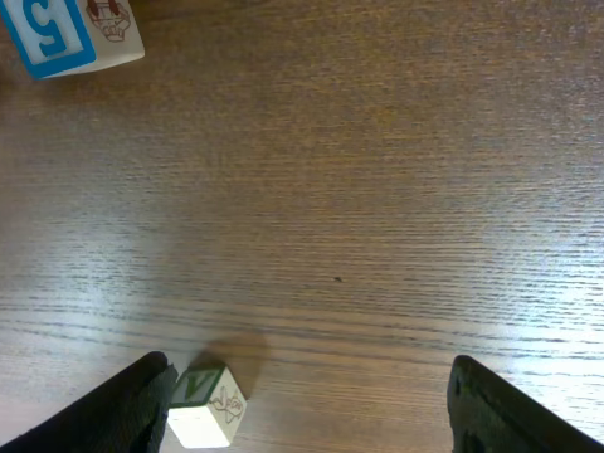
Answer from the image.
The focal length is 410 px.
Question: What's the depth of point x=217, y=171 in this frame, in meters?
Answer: I'd estimate 0.180 meters.

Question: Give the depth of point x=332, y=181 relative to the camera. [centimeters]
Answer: 17.1 centimeters, roughly.

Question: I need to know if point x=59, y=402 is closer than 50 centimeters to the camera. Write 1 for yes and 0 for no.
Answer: 1

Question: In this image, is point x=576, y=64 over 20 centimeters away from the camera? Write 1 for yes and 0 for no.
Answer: 0

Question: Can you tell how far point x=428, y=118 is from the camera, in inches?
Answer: 6.0 inches.

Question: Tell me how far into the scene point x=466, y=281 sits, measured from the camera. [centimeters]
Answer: Roughly 17.7 centimeters from the viewpoint.

